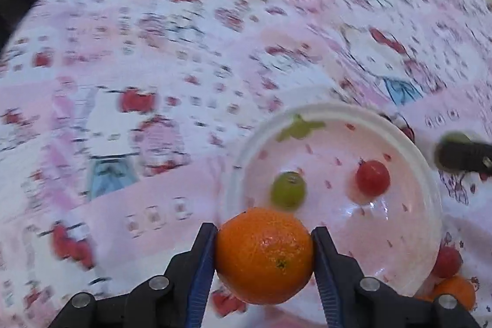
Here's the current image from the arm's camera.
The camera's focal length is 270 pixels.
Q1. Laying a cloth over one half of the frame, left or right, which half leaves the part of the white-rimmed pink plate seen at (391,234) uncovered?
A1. Left.

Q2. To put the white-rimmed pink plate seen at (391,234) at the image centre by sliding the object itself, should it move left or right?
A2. Left.

